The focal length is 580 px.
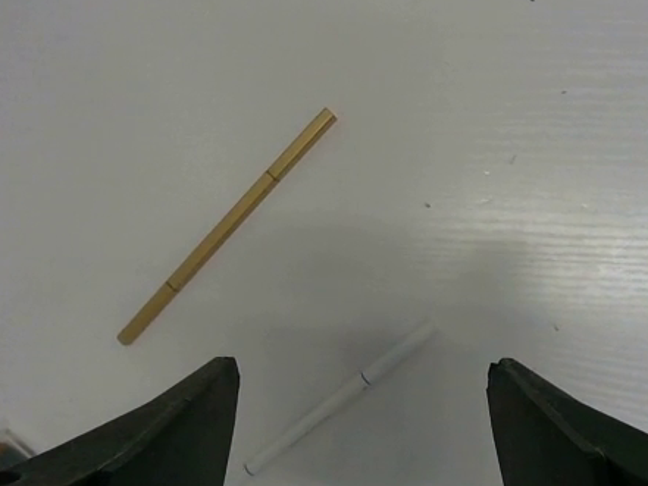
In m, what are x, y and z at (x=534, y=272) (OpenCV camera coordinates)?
(0.090, 0.013, 0.242)

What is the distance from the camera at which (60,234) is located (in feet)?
1.009

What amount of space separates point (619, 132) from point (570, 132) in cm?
1.9

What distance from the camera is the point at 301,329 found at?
0.270 metres

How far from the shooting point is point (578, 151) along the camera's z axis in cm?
23.9

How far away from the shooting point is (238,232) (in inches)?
11.05

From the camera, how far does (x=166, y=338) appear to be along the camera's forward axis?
28.9 centimetres

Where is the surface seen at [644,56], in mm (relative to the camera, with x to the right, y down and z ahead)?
(133, -77, 234)

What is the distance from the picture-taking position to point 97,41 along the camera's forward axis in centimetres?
30.6

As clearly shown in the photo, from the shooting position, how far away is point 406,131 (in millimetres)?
260

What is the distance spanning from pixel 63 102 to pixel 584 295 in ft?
0.885

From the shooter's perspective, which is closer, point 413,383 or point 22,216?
point 413,383

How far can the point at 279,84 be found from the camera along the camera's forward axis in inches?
10.94

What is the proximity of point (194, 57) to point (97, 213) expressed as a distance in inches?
3.59

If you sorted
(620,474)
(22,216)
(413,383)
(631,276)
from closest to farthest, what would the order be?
(620,474) → (631,276) → (413,383) → (22,216)

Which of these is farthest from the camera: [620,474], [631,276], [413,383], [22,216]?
[22,216]

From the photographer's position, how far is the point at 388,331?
0.258 meters

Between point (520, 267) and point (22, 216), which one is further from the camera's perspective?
point (22, 216)

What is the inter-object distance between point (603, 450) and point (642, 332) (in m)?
0.174

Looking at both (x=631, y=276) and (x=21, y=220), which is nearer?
(x=631, y=276)

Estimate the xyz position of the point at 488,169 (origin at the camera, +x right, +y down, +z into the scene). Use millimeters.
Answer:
(72, -32, 249)

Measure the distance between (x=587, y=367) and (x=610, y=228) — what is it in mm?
60

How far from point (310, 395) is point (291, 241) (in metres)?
0.072
